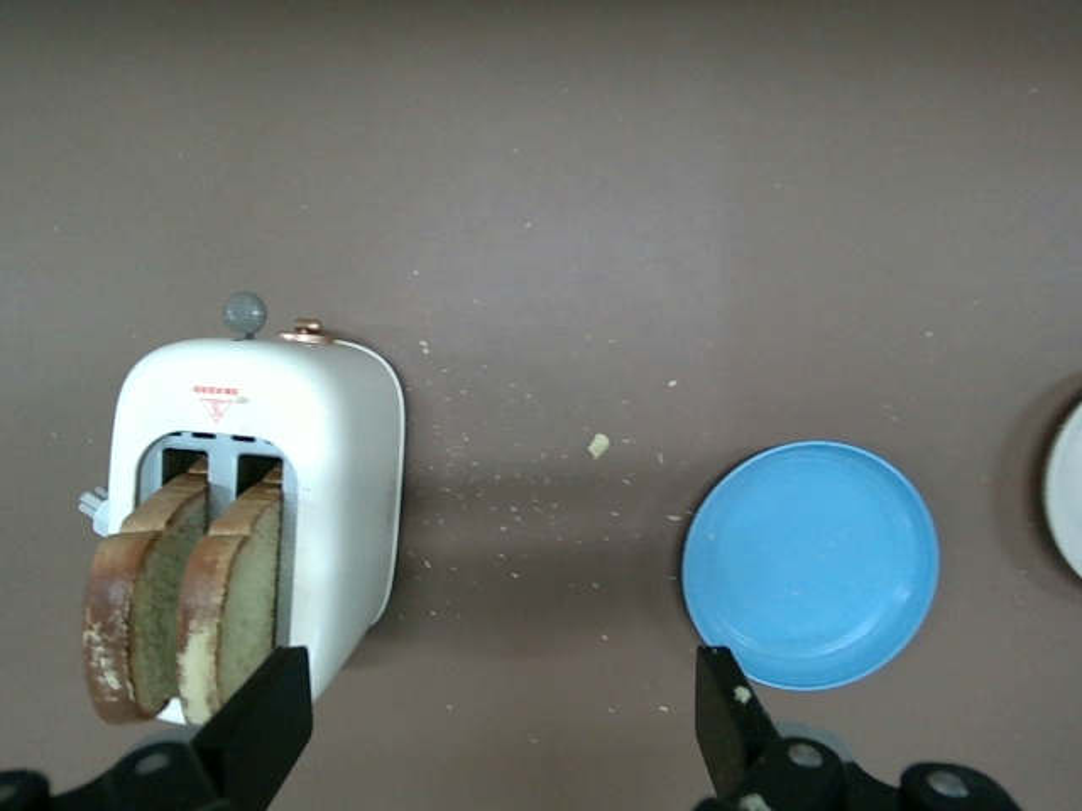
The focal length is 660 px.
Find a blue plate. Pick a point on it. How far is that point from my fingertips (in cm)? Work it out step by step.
Where the fingertips would meet: pixel (505, 660), depth ≈ 16.4 cm
Blue plate: pixel (814, 548), depth ≈ 52.1 cm
Forward = object depth - fingertip depth = 52.1 - 16.4 = 35.7 cm
Right of the fingertips ≈ 22.4 cm
Down from the fingertips ≈ 4.6 cm
Straight-line distance = √(forward² + right² + down²) = √(35.7² + 22.4² + 4.6²) = 42.4 cm
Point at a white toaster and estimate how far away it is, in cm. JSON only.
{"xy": [310, 401], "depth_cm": 35.4}
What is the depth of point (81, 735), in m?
0.54
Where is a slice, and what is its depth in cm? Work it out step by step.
Location: (137, 570)
Edges: (117, 722), (158, 490)
Apparent span = √((158 - 117)² + (722 - 490)²) = 236 px
True span ≈ 10.9 cm
Distance = focal length · true span / apparent span = 660 · 10.9 / 236 = 30.5 cm
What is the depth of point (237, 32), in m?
0.49
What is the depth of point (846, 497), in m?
0.51
